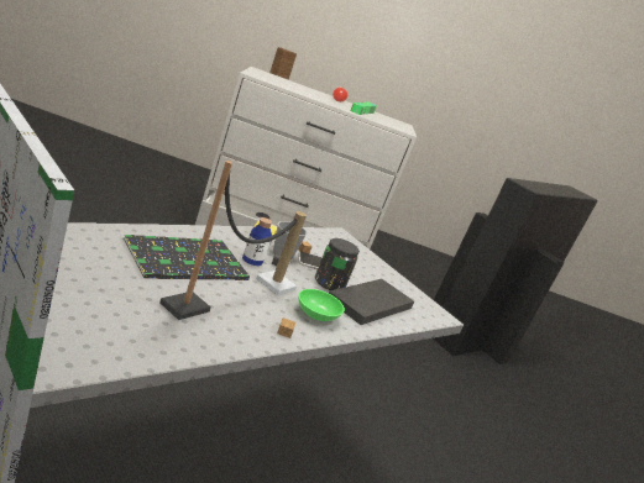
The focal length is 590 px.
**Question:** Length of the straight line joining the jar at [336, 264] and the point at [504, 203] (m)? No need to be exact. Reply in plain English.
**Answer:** 1.3 metres or so.

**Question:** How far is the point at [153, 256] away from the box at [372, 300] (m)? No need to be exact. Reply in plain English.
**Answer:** That's roughly 0.5 metres.

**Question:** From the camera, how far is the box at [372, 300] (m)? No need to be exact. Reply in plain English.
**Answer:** That's 1.4 metres.

